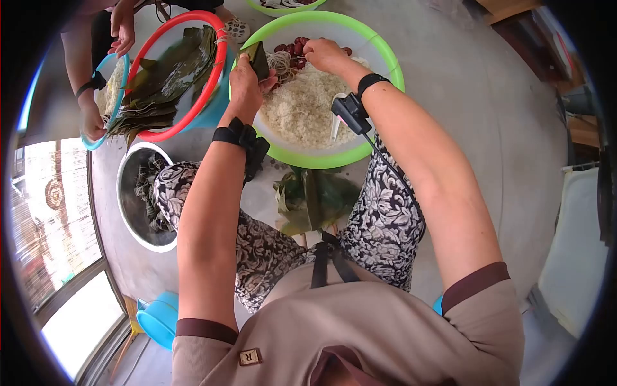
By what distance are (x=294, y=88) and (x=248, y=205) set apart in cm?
55.2

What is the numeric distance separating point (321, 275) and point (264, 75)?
0.39 m

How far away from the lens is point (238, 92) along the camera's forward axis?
26.1cm

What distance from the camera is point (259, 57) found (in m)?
0.29

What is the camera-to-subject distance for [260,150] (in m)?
0.33

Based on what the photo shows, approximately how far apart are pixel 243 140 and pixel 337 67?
0.19 metres

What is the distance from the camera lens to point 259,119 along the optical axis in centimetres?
42.4

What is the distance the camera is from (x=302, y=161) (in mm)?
393

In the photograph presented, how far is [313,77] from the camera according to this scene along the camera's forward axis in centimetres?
38.6

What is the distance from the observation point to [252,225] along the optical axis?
1.211ft

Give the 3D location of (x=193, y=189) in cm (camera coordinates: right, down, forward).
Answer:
(-15.9, -0.8, 22.8)

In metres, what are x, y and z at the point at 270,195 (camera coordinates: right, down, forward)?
(-0.167, -0.004, 0.765)

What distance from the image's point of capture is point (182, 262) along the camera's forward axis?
19.8cm

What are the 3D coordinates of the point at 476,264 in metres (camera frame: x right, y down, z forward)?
(0.155, 0.065, 0.131)

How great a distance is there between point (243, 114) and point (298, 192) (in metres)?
0.52

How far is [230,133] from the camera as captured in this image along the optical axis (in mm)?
246
